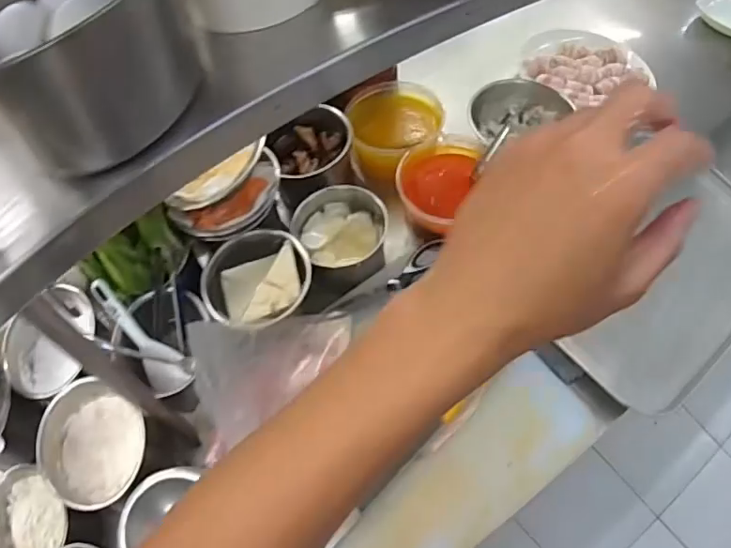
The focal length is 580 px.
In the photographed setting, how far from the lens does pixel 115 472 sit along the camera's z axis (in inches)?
25.36

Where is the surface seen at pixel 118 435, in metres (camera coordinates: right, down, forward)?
(-0.322, 0.197, 0.671)

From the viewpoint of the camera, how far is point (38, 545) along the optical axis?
1.877ft

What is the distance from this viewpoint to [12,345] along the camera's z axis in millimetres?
682

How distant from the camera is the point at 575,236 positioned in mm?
206

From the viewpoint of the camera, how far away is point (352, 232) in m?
0.782

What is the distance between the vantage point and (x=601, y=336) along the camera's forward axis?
2.223ft

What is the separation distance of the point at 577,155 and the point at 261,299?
514mm

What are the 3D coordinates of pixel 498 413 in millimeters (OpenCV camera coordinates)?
(157, 166, 664)

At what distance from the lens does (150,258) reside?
0.657 meters

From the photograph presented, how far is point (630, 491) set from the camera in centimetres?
137.0

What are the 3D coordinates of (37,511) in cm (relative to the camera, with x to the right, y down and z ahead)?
(-41.7, 27.8, 58.6)

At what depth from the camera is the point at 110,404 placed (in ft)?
2.211
